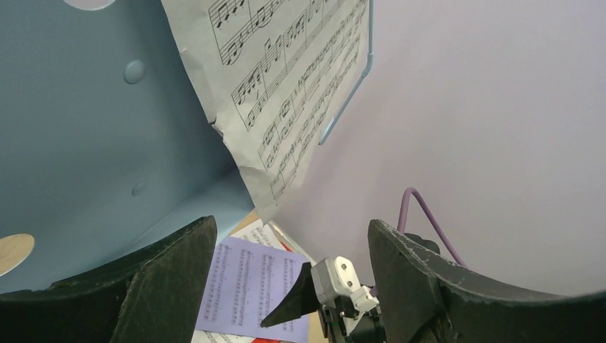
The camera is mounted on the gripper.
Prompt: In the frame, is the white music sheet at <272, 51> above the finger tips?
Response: yes

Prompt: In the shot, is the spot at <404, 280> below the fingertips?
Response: yes

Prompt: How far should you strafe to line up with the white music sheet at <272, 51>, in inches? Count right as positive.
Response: -0.4

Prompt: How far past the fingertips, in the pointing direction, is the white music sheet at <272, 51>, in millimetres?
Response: 72

